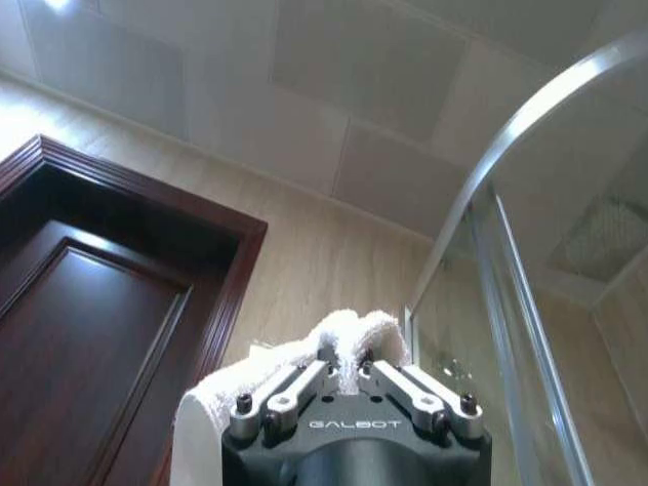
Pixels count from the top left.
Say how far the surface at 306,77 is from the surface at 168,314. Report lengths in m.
0.751 m
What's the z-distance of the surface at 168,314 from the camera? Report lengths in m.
1.075 m
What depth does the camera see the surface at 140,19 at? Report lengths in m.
1.166 m
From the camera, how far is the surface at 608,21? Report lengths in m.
0.919 m
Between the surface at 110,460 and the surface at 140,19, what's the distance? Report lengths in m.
1.055 m
